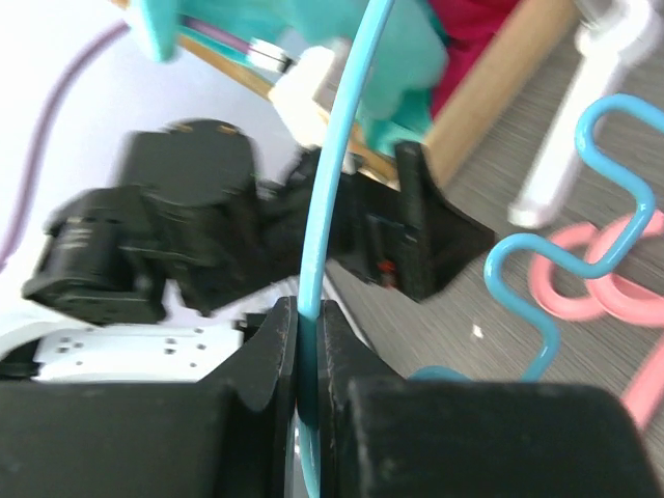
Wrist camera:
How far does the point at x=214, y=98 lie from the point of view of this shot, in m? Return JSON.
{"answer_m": 0.605}

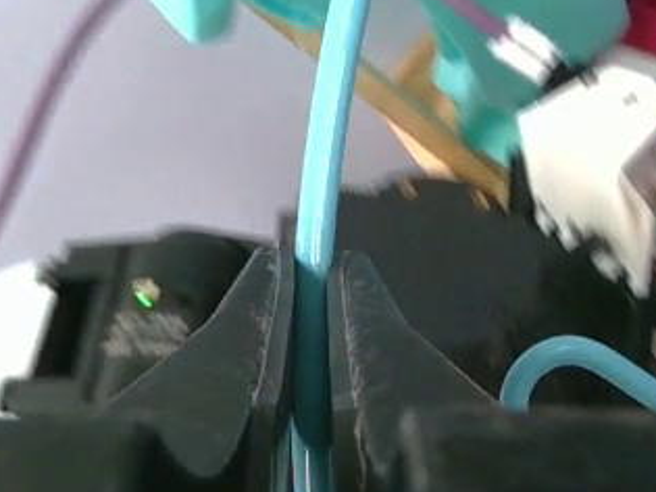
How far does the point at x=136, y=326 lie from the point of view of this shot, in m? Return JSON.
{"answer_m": 0.296}

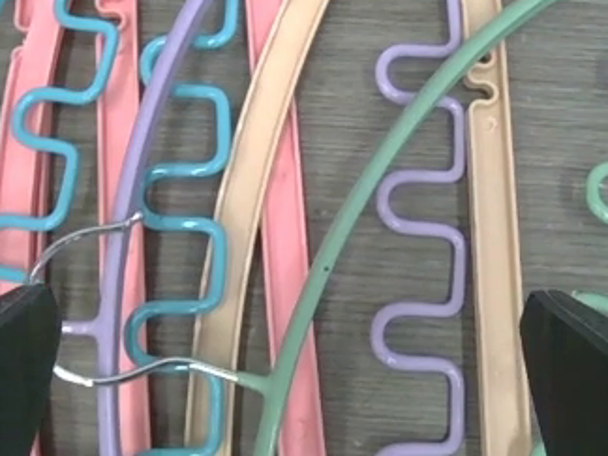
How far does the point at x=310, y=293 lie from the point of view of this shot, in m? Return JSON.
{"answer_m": 0.256}

